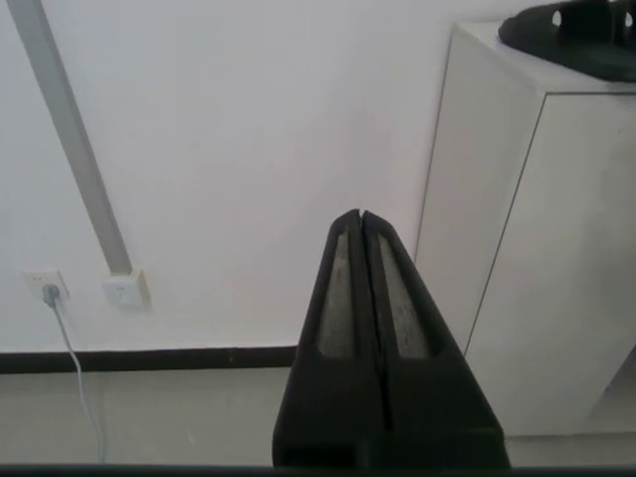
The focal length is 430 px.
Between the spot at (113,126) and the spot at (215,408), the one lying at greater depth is the spot at (215,408).
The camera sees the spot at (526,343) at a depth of 578 millimetres.
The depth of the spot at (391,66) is 615 millimetres.
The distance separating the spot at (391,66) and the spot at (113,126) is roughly 417 millimetres.
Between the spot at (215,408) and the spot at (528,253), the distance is 697 millimetres.
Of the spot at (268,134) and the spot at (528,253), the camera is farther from the spot at (268,134).
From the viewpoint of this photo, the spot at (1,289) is 801 millimetres away.
